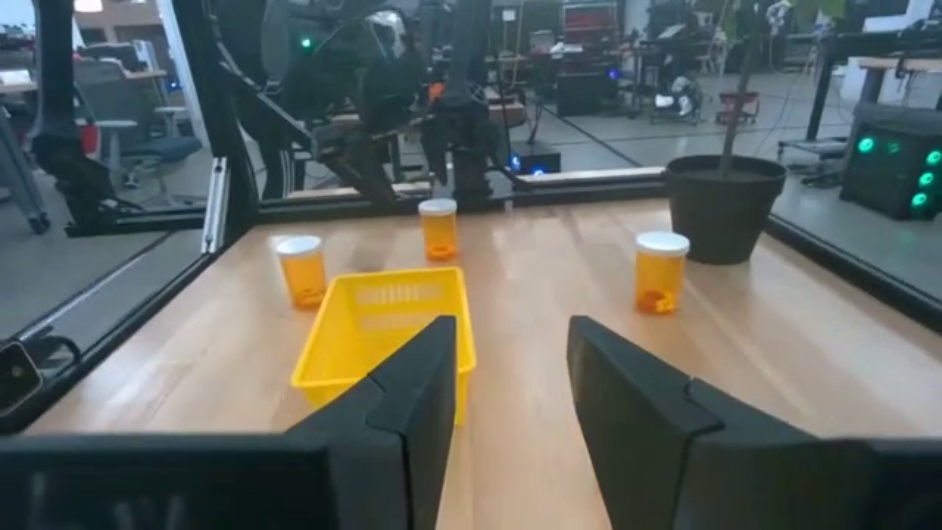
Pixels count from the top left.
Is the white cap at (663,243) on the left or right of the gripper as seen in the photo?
Easy: right.

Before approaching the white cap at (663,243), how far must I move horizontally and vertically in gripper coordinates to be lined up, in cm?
Go 15.9 cm right and 7.4 cm down.

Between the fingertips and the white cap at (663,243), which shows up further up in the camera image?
The white cap at (663,243) is further up in the camera image.

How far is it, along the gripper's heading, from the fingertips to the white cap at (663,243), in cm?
Still 30.9 cm.

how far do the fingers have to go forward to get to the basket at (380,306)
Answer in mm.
About 279 mm, forward only.

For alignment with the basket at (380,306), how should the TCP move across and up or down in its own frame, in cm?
Move 9.0 cm left and 12.2 cm down.

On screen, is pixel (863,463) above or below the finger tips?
In the picture, pixel (863,463) is below the finger tips.

